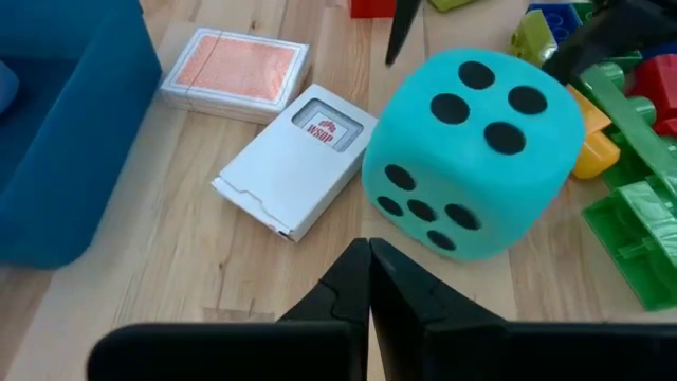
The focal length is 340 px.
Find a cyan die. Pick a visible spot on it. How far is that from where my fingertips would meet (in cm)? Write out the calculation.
Where the fingertips would meet: pixel (372, 253), depth ≈ 11.0 cm
Cyan die: pixel (473, 149), depth ≈ 13.8 cm
Forward = object depth - fingertip depth = 13.8 - 11.0 = 2.8 cm
Right of the fingertips ≈ 4.3 cm
Down from the fingertips ≈ -3.7 cm
Straight-line distance = √(forward² + right² + down²) = √(2.8² + 4.3² + (-3.7)²) = 6.3 cm
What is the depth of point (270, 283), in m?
0.19
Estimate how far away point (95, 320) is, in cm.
18.5
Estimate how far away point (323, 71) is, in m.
0.27
